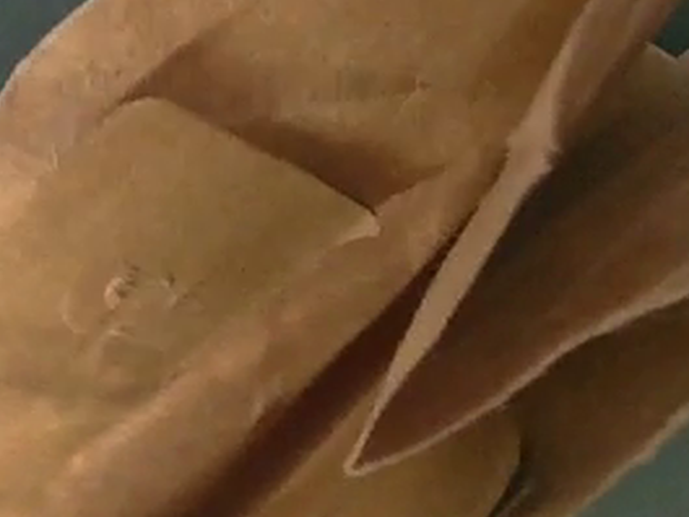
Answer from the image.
Depth comparison between the spot at (x=61, y=9) and the spot at (x=679, y=500): which is farther? Tell me briefly. The spot at (x=61, y=9) lies farther out.
Measure the straight-line distance from the spot at (x=61, y=9) to the spot at (x=640, y=505). (Unit: mm) Tell me briefly. The distance is about 365 mm.
What is the distance between the camera and the spot at (x=640, y=505)? (Unit: mm) Tell me briefly. 340 mm.
I need to know if the spot at (x=27, y=27) is closer than 1200 mm to the camera. Answer yes or no. Yes.
Can you estimate how far the spot at (x=27, y=27) is from the spot at (x=679, y=500)? (Unit: mm) Tell me briefly. Approximately 394 mm.
